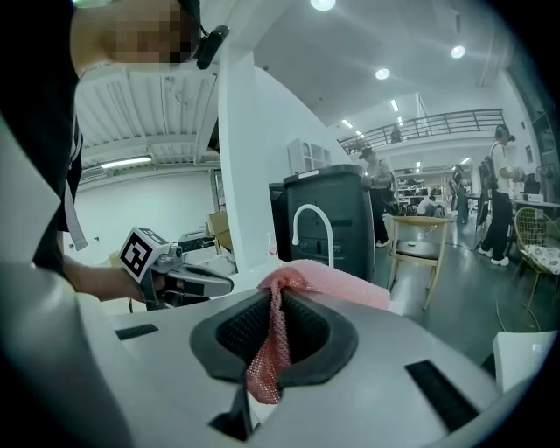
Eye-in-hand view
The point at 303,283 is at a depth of 0.097 metres.
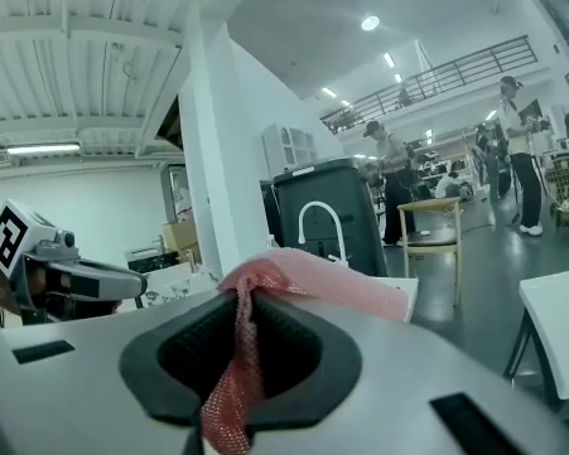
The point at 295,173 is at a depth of 1.074 metres.
